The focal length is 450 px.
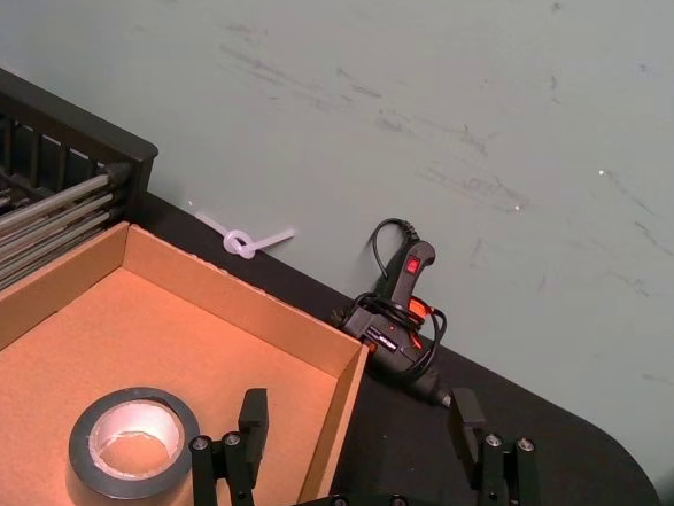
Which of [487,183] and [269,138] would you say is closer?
[487,183]

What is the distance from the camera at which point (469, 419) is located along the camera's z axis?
6.37 inches

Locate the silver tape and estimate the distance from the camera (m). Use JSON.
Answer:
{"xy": [90, 473], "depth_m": 0.201}

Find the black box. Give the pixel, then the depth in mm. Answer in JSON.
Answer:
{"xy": [43, 113], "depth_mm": 318}

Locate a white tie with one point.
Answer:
(243, 241)

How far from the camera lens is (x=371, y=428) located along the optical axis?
31.4 centimetres

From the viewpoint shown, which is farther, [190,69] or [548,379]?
[548,379]

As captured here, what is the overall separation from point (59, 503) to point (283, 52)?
32.4cm

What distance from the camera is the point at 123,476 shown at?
20.6cm

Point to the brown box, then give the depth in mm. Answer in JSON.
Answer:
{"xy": [204, 342], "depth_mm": 318}

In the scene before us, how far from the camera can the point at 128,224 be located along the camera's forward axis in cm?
32.7

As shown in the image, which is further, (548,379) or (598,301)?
(548,379)

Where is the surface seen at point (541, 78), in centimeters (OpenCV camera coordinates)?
(14.2, -12.1, 31.4)

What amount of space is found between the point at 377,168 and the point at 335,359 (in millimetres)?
158

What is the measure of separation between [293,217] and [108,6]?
0.234 meters

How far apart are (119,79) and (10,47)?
0.119 m

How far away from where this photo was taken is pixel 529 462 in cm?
14.8

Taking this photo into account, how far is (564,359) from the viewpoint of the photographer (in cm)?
40.0

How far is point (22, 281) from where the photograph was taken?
0.825ft

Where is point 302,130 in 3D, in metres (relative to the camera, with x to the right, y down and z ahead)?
(-0.028, -0.102, 0.378)

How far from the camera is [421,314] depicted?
36.1 cm
